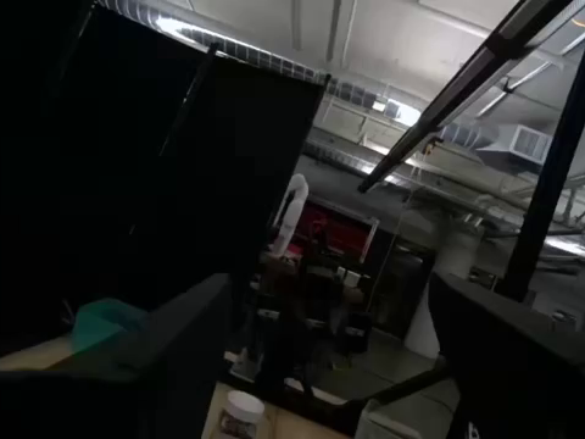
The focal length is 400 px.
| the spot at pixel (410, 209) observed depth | 4.6 meters. |
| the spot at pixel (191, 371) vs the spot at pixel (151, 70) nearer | The spot at pixel (191, 371). |
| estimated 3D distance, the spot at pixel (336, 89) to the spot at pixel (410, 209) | 1.7 meters. |
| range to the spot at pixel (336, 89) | 3.6 meters. |
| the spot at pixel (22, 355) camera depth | 0.5 meters. |
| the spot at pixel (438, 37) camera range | 2.9 meters. |
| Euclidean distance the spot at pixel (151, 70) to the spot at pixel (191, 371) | 1.8 meters. |
